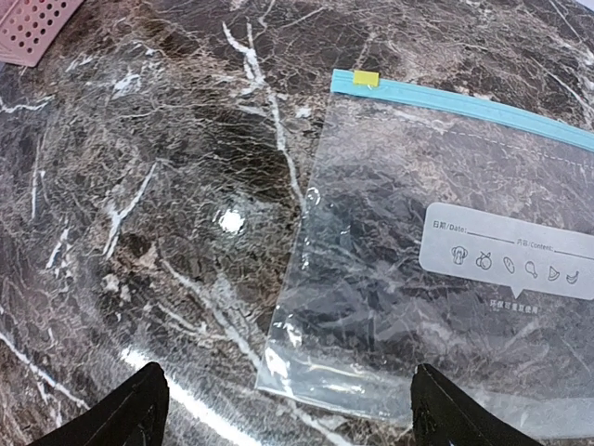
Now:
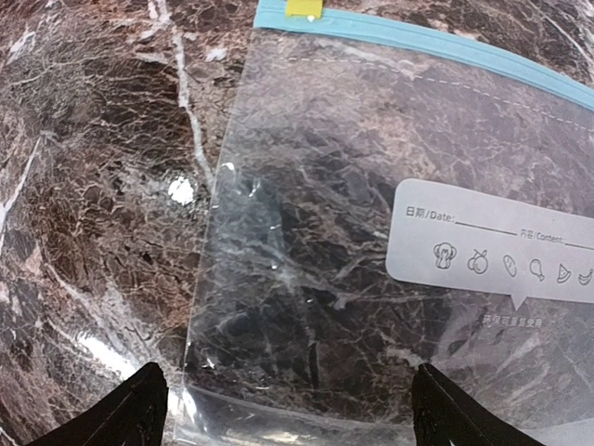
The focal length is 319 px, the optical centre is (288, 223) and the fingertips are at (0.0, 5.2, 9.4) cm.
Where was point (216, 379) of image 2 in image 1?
[299, 345]
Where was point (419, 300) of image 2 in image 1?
[445, 288]
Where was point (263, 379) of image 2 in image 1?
[334, 344]
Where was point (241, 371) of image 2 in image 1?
[319, 337]
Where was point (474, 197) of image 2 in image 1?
[483, 216]
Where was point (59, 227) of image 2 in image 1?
[176, 232]
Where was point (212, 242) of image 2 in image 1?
[303, 245]
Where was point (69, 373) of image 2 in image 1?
[171, 346]
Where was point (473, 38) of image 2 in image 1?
[488, 99]
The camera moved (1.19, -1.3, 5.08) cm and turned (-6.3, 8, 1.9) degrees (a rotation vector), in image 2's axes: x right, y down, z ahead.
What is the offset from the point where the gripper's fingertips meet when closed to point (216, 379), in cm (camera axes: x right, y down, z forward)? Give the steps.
Same point in image 1: (299, 345)
Lens distortion: too large to triangulate
Depth by eye: about 10.3 cm
Right of the camera: about -2.6 cm
Down from the camera: about 5.6 cm
Offset = (right, down, depth) - fingertips = (-2.6, 5.6, 10.3) - (0.0, 5.2, 9.4) = (-2.6, 0.4, 0.9) cm
Between the fingers? maybe
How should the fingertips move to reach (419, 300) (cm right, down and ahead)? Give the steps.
Same point in image 1: (445, 288)
Lens distortion: large, but it mostly cancels out here
With the camera's turn undone = (445, 288) rotated by (6.3, -8, -1.9) degrees = (392, 245)
Disparity in y = 245 - 300 = -55 px
Pixels from centre = 245 - 223 = 22 px
Depth = (focal length * move down - pixels from centre * move ahead) / disparity = (319 * (-1.3) - 22 * 5.08) / (-55) = (-414.7 - 111.76) / (-55) = -526.46 / (-55) = 9.6 cm
Right of the camera: about 4.3 cm
Down from the camera: about 2.5 cm
Offset = (right, down, depth) - fingertips = (4.3, 2.5, 9.6) - (0.0, 5.2, 9.4) = (4.3, -2.7, 0.2) cm
Between the fingers? no
